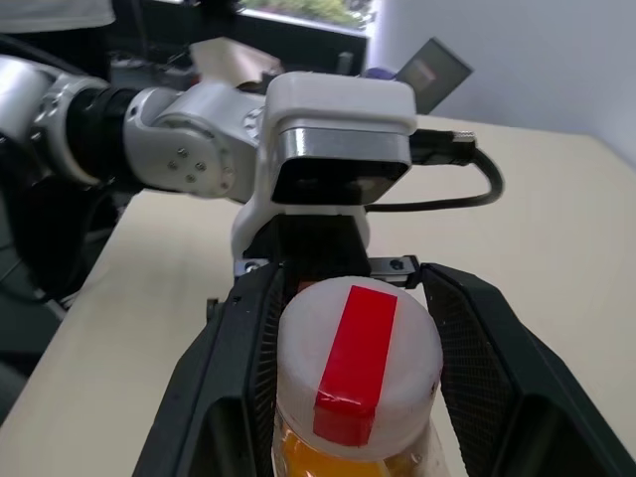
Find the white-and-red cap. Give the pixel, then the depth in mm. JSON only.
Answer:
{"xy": [358, 369], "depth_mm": 75}

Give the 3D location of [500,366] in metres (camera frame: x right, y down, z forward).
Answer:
(0.030, 0.021, 0.063)

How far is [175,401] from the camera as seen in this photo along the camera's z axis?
6.1cm

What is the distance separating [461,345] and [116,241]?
345 millimetres

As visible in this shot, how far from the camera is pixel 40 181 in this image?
0.850 feet

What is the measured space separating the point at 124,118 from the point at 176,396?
0.20 m

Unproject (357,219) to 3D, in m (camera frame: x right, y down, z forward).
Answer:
(0.019, -0.008, 0.165)

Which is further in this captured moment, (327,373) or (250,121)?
(250,121)

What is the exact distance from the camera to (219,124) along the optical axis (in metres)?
0.20

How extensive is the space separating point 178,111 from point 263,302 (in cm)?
16.3

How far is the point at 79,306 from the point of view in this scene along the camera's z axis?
29.7 cm

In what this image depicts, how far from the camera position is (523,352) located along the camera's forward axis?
65mm

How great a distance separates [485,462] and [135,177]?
9.29 inches

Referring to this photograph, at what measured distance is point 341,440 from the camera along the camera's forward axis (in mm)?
76

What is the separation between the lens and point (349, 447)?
77 mm

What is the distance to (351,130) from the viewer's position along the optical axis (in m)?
0.11

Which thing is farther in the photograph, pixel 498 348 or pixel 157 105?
pixel 157 105

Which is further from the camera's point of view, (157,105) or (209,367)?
(157,105)
